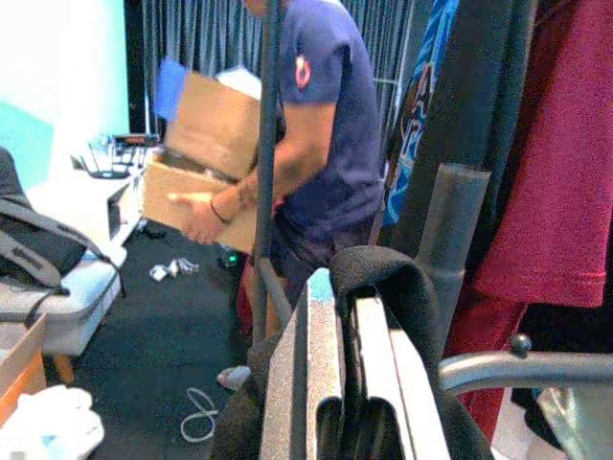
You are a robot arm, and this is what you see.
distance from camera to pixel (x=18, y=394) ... 1058 mm
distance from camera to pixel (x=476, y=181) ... 123 mm
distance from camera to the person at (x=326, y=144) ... 780 mm
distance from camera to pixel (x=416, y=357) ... 76 mm
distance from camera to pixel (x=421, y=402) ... 68 mm
